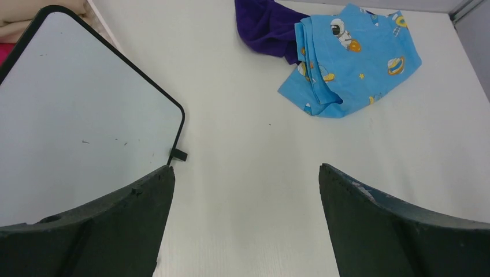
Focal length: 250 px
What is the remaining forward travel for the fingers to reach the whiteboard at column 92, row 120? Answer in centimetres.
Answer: around 9.9 centimetres
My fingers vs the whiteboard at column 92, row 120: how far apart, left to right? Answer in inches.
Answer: left: 6.3 inches
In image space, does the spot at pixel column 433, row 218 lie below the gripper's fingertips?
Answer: yes
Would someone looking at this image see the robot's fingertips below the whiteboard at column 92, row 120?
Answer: yes
